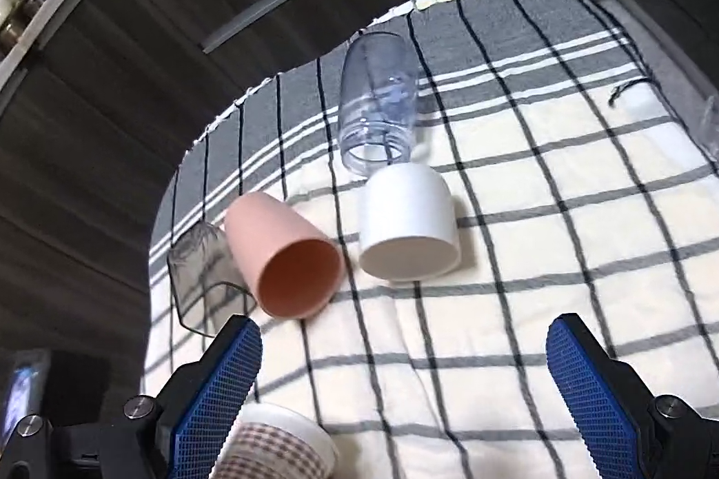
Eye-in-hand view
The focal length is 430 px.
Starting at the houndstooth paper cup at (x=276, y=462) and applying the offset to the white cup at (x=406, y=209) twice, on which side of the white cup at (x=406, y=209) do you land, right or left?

Right.

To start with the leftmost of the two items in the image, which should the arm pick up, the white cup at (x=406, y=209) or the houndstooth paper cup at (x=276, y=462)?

The houndstooth paper cup.

